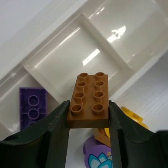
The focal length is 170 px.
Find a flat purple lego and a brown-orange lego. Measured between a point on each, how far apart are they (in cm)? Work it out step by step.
Flat purple lego: at (33, 106), depth ~ 19.8 cm
Brown-orange lego: at (89, 100), depth ~ 14.0 cm
Difference across the image ~ 7.0 cm
Depth difference = 19.8 - 14.0 = 5.8 cm
Total distance = sqrt(difference across the image**2 + depth difference**2) = sqrt(7.0**2 + 5.8**2) = 9.1 cm
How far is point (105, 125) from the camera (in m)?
0.127
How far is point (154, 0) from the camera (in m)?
0.233
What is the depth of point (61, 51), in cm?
22.0
